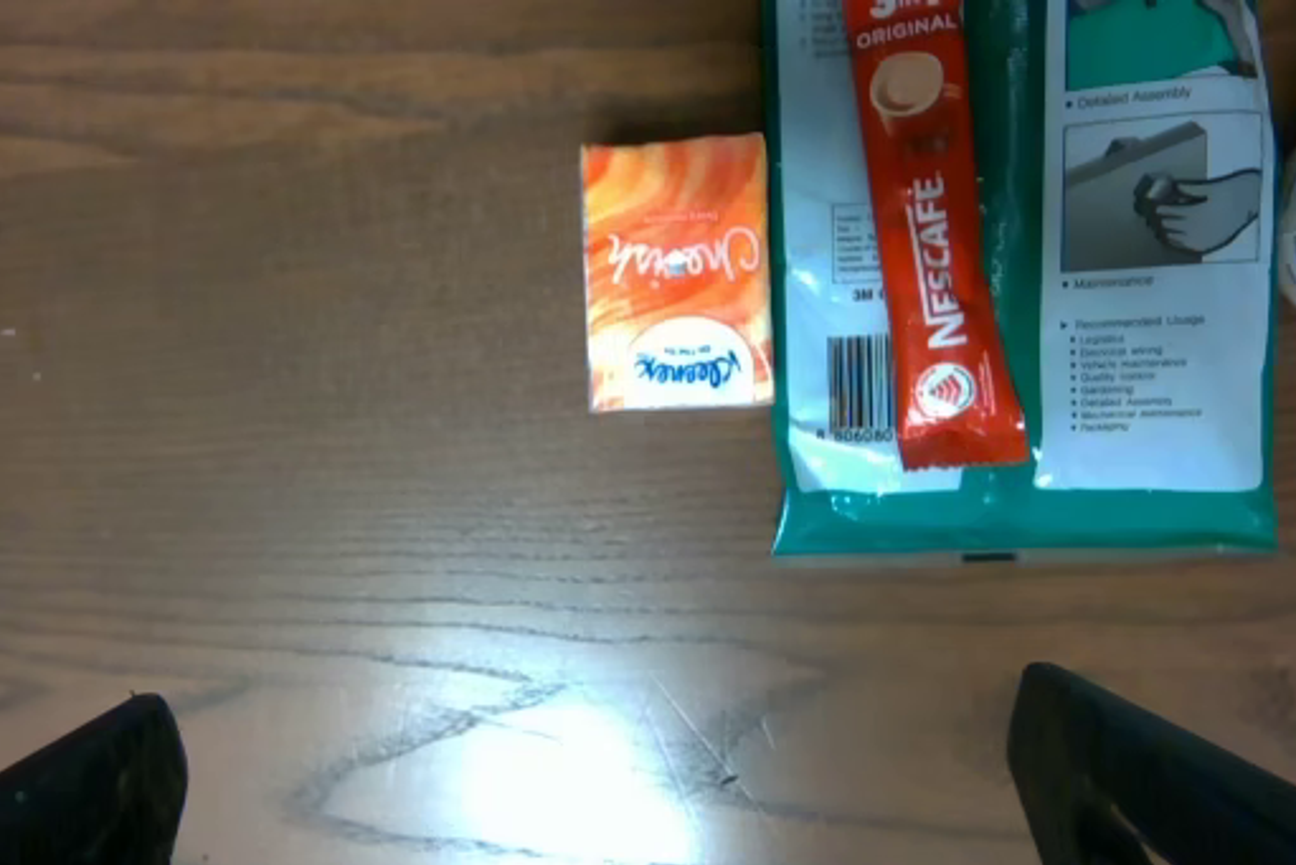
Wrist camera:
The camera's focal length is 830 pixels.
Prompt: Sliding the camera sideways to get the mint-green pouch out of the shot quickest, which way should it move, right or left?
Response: left

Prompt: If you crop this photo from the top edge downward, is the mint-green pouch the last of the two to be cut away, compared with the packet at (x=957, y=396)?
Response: no

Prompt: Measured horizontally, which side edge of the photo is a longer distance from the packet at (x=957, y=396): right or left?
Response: left

